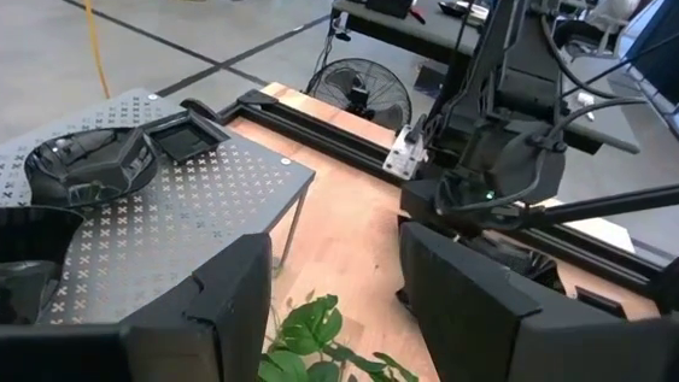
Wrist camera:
Left or right: which way does the plant travel to reach the rounded black dish located at <93, 165> in this shot?
left
Is the plant located up or down from the rounded black dish located at <93, 165>, as seen in the picture?
down
